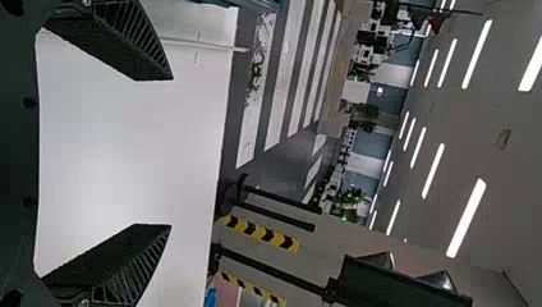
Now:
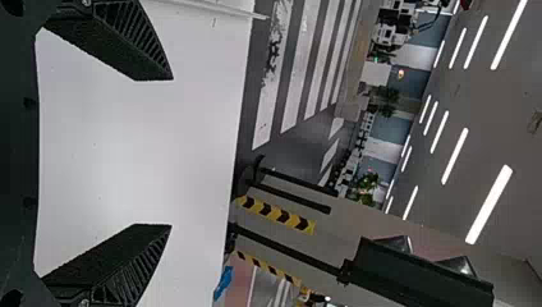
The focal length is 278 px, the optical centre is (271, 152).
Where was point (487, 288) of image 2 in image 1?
[467, 302]
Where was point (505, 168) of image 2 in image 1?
[479, 182]
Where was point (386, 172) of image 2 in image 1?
[369, 186]
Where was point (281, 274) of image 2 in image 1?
[267, 295]
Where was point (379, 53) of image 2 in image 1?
[358, 71]
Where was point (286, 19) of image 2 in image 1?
[268, 42]
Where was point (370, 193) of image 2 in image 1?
[354, 208]
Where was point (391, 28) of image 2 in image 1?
[369, 49]
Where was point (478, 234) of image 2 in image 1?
[458, 248]
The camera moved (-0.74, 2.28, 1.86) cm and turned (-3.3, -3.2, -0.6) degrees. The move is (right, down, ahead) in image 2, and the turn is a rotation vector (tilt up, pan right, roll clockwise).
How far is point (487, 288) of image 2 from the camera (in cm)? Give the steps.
Same point in image 1: (467, 302)
Lens distortion: small
Corrected for the turn = (467, 302) rotated by (3.3, 3.2, 0.6) degrees = (483, 290)
Parallax in x = 483 − 487 = -4 px, too small to triangulate
Estimated depth ≈ 147.3 cm
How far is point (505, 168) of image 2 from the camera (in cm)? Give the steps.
Same point in image 1: (479, 182)
Lens distortion: small
Corrected for the turn = (479, 182) rotated by (3.3, 3.2, 0.6) degrees = (503, 169)
Parallax in x = 503 − 505 = -2 px, too small to triangulate
Estimated depth ≈ 346.7 cm
